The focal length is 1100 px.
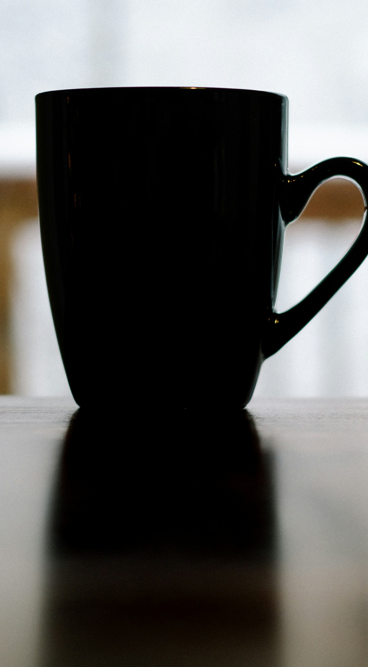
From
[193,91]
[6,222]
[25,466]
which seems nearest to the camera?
[25,466]

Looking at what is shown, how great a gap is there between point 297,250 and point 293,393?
29 cm

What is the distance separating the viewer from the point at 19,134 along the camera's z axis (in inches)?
84.3

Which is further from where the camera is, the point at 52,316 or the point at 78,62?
the point at 78,62

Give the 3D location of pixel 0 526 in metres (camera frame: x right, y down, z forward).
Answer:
(-0.04, 0.04, 0.22)

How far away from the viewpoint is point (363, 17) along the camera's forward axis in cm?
212

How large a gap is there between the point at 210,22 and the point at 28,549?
203 centimetres

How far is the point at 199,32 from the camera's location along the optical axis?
2.13 m

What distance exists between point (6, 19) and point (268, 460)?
77.7 inches

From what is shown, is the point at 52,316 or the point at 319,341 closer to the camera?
the point at 52,316

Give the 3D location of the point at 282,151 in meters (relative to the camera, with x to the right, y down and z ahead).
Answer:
(0.04, -0.07, 0.43)

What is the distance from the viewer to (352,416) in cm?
42

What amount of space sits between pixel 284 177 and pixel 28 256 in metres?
1.61

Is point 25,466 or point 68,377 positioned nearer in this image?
point 25,466

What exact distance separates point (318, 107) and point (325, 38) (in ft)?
0.43

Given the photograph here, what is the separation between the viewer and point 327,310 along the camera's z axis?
2068mm

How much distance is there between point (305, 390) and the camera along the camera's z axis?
214 cm

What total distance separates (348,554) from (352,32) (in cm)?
204

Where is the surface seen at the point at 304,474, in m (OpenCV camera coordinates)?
(0.03, 0.04, 0.29)

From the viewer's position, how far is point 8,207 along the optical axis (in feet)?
6.11

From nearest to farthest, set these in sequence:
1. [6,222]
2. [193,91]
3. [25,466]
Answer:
[25,466] < [193,91] < [6,222]

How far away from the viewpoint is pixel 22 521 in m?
0.23

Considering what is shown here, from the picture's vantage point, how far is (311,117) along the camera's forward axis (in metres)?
2.13
